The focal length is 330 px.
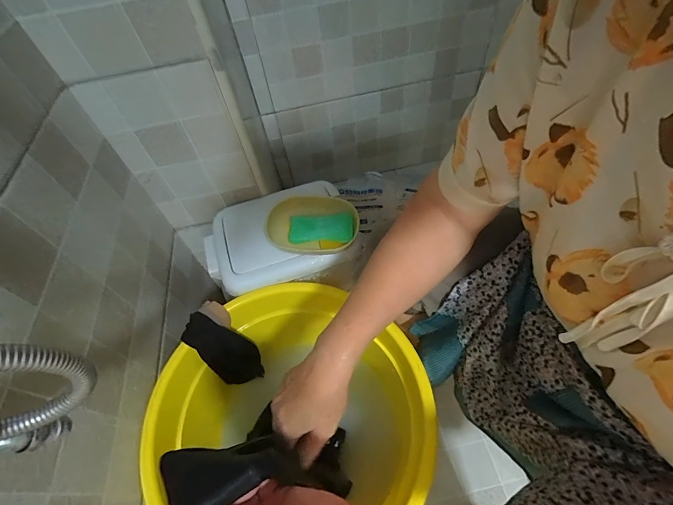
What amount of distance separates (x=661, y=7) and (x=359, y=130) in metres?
0.884

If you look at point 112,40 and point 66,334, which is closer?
point 66,334

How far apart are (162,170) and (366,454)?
58.3cm

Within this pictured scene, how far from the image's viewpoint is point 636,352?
0.223m

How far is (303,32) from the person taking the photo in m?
0.796

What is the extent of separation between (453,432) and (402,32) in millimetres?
969

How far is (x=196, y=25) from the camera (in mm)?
406

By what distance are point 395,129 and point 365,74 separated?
0.212m

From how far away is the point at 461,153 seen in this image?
12.62 inches

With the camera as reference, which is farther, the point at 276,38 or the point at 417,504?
the point at 276,38

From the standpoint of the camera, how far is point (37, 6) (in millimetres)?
391

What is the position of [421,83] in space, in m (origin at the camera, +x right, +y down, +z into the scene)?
(0.251, -0.496, 0.974)

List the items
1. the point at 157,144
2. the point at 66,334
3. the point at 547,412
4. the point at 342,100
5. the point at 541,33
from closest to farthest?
the point at 541,33, the point at 66,334, the point at 547,412, the point at 157,144, the point at 342,100

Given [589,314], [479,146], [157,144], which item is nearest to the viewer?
[589,314]

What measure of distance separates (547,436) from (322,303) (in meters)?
0.336

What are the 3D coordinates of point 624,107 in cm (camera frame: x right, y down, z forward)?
(17.5, -8.8, 20.2)

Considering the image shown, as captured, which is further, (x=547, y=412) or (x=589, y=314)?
(x=547, y=412)

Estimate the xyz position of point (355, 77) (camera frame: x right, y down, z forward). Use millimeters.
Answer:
(52, -480, 907)

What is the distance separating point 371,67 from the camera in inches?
35.37

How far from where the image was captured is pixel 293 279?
0.555m

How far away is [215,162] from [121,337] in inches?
12.12

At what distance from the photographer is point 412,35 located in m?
0.879

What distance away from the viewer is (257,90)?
0.866 meters
